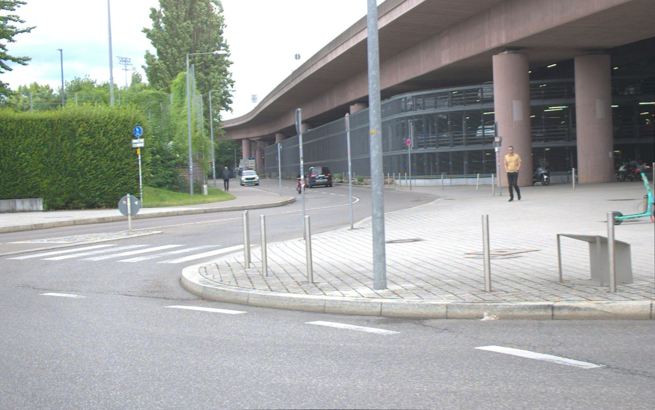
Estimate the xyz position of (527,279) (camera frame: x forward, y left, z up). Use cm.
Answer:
(1522, -263, -101)

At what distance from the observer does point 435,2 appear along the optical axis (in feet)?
210

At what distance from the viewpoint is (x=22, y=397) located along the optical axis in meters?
8.71

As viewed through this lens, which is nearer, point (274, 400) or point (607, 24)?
point (274, 400)

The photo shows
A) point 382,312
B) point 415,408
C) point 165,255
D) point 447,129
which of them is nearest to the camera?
point 415,408

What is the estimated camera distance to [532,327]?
12.1 m

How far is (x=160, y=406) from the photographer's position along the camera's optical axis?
8.28 m

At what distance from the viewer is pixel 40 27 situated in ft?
165

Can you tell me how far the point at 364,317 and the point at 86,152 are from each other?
33.7m

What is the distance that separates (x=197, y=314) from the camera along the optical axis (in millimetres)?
14407

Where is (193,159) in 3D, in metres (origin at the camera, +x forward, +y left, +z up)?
(68.20, 7.69, 2.40)

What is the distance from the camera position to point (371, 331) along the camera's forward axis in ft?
40.2

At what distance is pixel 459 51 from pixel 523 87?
1097cm

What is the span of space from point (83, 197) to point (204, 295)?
3005 centimetres

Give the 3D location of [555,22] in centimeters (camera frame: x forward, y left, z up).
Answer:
(5711, -1124, 865)

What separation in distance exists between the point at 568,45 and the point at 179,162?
2276 cm

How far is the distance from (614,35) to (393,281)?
47.9 meters

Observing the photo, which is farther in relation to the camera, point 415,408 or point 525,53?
point 525,53

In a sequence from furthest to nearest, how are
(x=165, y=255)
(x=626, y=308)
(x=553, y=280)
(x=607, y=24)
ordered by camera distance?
(x=607, y=24) → (x=165, y=255) → (x=553, y=280) → (x=626, y=308)

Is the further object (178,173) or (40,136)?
(178,173)

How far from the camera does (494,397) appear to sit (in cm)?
823

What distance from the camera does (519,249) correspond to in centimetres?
2014

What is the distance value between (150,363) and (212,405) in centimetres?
229
